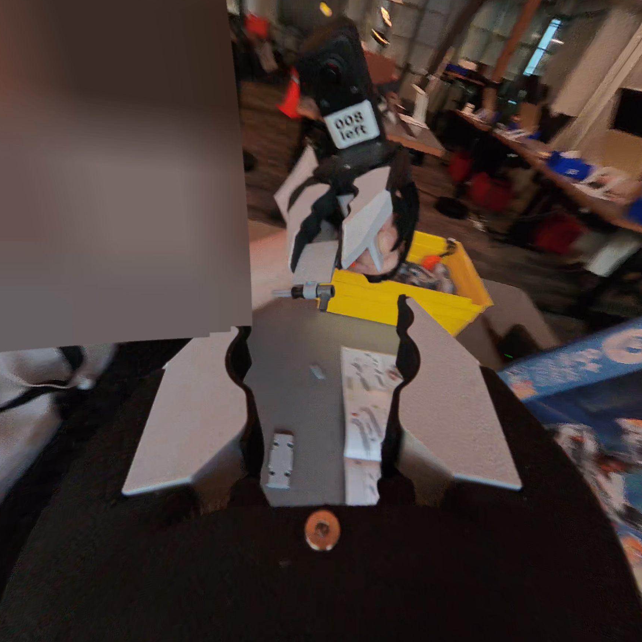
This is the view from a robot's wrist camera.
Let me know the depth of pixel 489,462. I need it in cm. 6.3
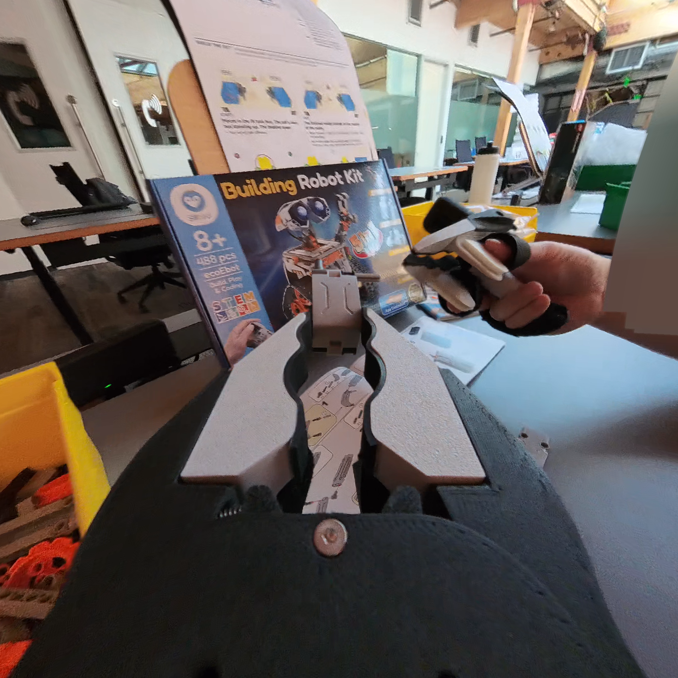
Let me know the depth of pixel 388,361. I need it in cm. 9.8
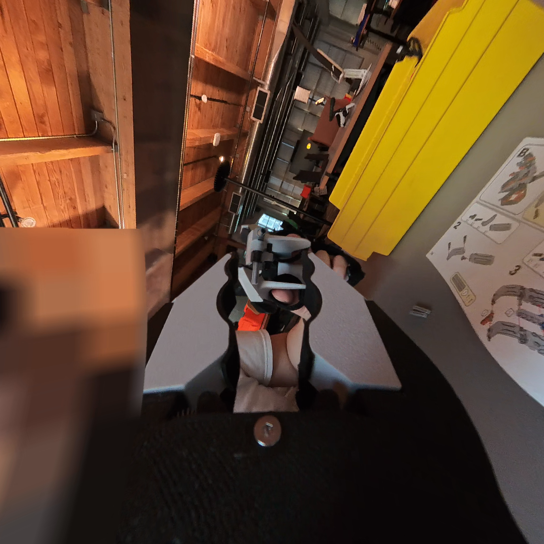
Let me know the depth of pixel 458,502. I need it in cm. 4.1
